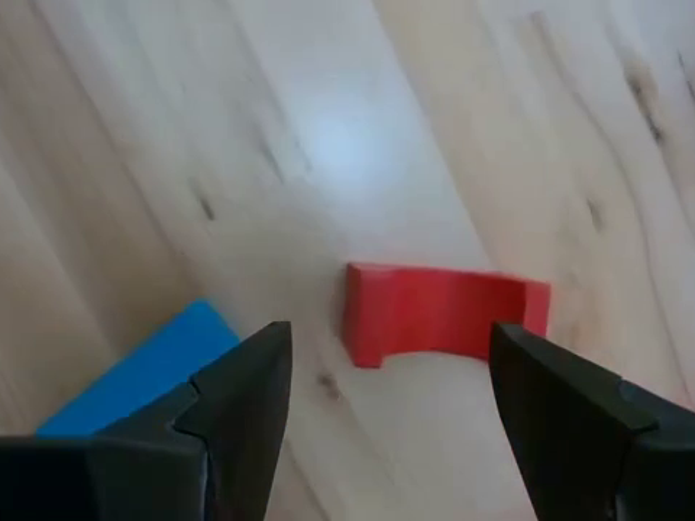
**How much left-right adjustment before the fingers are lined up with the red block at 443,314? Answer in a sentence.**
Compared with the fingertips, the red block at 443,314 sits off to the side by 23 mm to the right.

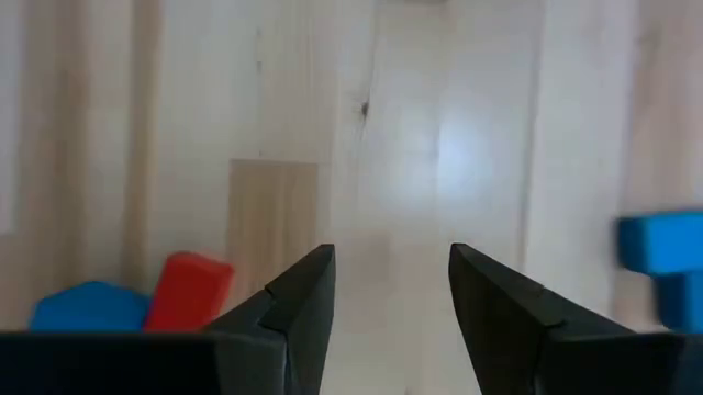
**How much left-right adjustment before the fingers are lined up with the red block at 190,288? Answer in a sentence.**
Compared with the fingertips, the red block at 190,288 sits off to the side by 74 mm to the left.

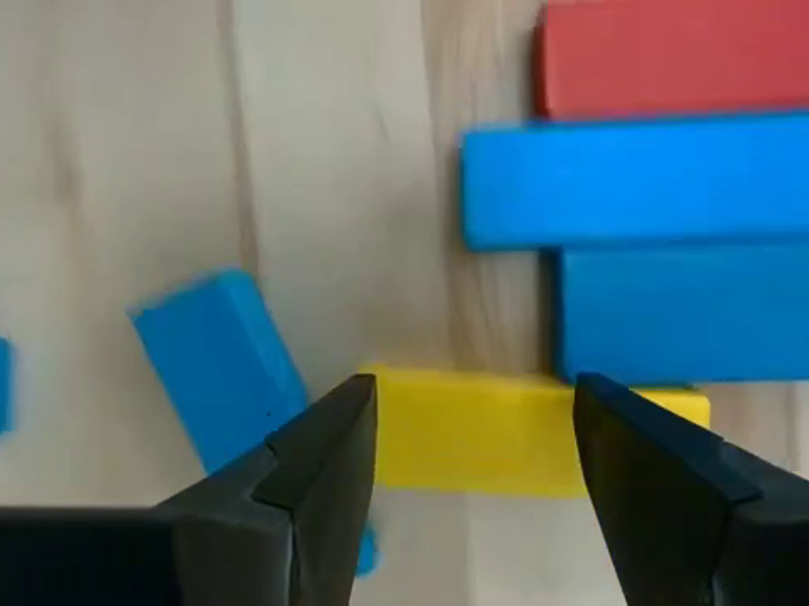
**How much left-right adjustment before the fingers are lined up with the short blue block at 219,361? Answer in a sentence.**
Compared with the fingertips, the short blue block at 219,361 sits off to the side by 56 mm to the left.

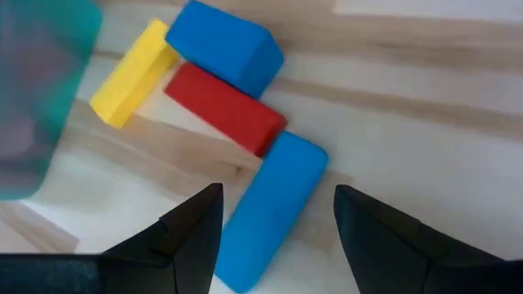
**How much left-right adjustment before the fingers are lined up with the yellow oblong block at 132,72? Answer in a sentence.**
Compared with the fingertips, the yellow oblong block at 132,72 sits off to the side by 90 mm to the left.

